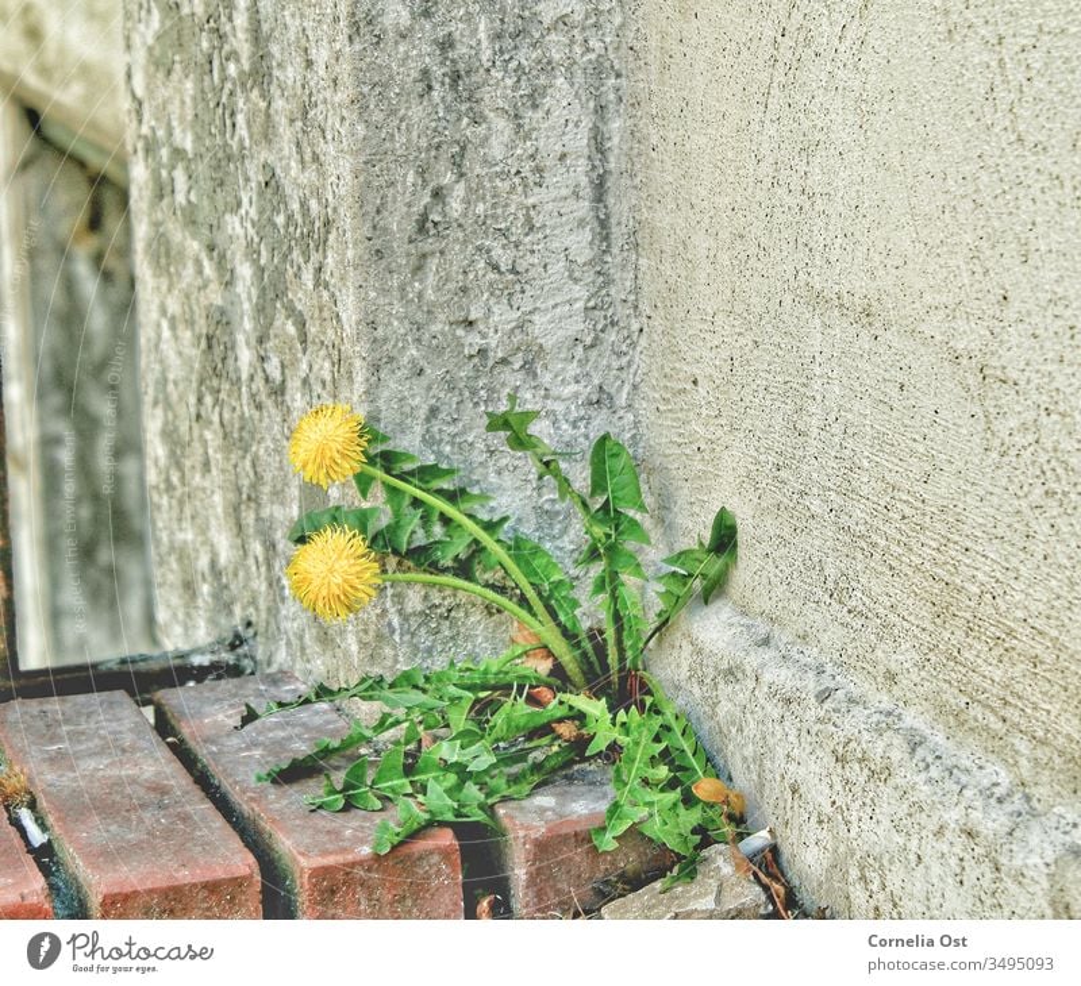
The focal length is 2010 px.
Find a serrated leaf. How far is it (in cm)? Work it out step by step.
Position in the image: (337, 519)
Endpoints: (289, 528), (380, 515)
Span in pixels = √((380 - 289)² + (528 - 515)²) = 92 px
Actual span ≈ 4.3 cm
Depth = focal length · actual span / span in pixels = 2010 · 4.3 / 92 = 93.9 cm
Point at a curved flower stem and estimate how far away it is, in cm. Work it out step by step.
Position in the image: (508, 569)
Endpoints: (368, 463), (587, 685)
Span in pixels = √((587 - 368)² + (685 - 463)²) = 312 px
Actual span ≈ 14.5 cm
Depth = focal length · actual span / span in pixels = 2010 · 14.5 / 312 = 93.4 cm
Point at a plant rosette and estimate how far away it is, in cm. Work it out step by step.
Position in the image: (542, 663)
Endpoints: (291, 445), (733, 838)
Span in pixels = √((733 - 291)² + (838 - 445)²) = 591 px
Actual span ≈ 27.0 cm
Depth = focal length · actual span / span in pixels = 2010 · 27.0 / 591 = 91.8 cm
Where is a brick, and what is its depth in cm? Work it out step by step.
Position in the image: (284, 817)
Endpoints: (168, 690), (460, 917)
Span in pixels = √((460 - 168)² + (917 - 690)²) = 370 px
Actual span ≈ 15.5 cm
Depth = focal length · actual span / span in pixels = 2010 · 15.5 / 370 = 84.2 cm
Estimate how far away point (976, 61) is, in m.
0.737
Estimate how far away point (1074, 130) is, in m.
0.696
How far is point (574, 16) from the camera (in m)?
0.956
